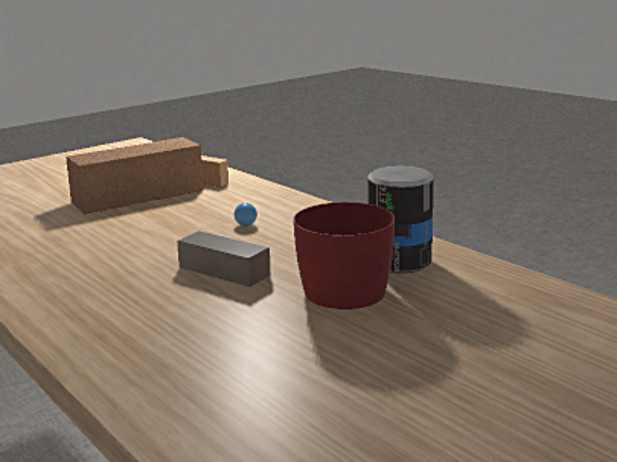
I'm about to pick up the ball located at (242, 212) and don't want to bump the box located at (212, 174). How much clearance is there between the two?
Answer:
17.3 centimetres
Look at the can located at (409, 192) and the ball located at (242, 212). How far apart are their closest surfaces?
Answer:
18.6 centimetres
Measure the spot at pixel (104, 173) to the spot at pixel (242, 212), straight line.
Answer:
23.4 centimetres
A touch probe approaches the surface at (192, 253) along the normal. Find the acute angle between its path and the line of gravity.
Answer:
89°
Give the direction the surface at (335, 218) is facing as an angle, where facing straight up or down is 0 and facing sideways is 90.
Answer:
87°
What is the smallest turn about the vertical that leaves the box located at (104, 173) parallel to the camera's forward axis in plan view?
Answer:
58°
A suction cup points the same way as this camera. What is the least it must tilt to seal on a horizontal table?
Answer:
70°
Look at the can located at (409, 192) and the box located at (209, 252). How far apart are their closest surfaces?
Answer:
11.8 centimetres
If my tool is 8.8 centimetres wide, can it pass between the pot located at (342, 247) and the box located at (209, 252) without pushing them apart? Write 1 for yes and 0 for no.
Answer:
0
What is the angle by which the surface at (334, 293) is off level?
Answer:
80°
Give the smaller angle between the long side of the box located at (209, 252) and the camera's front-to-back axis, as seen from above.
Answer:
56°
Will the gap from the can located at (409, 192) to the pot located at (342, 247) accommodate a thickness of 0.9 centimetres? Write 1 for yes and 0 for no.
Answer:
1
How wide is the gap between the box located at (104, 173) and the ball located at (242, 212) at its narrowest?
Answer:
16.7 centimetres
